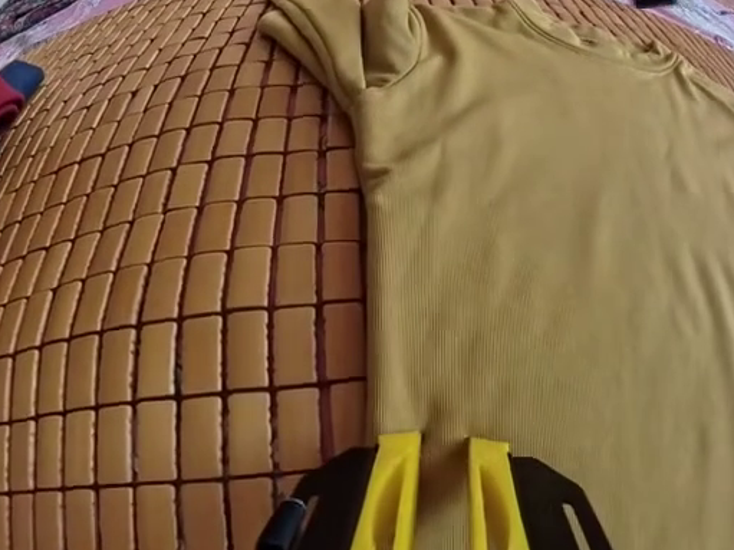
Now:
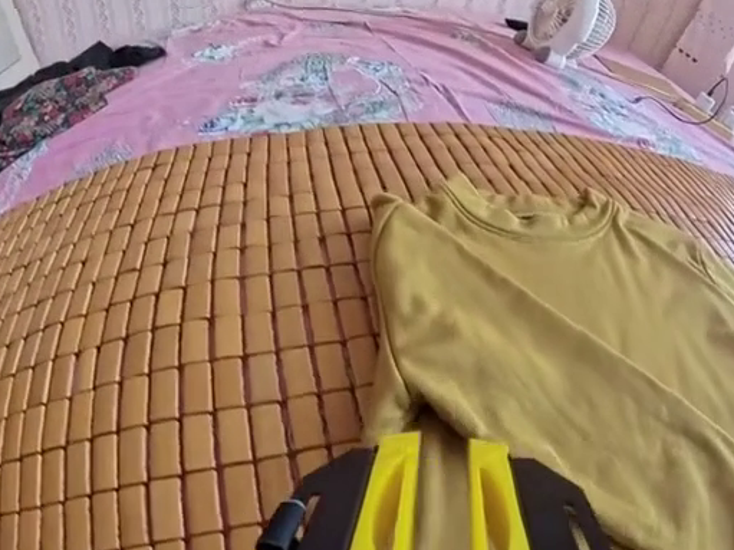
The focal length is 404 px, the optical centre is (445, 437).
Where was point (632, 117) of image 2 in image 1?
[715, 22]
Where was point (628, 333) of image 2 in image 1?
[676, 144]
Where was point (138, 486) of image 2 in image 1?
[167, 173]
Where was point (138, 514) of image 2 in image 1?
[160, 193]
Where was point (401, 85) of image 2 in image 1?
out of view
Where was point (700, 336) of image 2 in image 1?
out of view
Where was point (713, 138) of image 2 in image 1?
out of view
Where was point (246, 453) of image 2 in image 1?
[280, 147]
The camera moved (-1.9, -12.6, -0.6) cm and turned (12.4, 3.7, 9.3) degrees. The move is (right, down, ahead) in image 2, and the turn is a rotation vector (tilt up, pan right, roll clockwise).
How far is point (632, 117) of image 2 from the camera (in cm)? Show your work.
Same point in image 1: (715, 22)
Lens distortion: too large to triangulate
Depth by eye ≈ 63.4 cm
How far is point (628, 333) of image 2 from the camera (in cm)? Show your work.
Same point in image 1: (676, 144)
Lens distortion: too large to triangulate
Depth by eye ≈ 32.6 cm
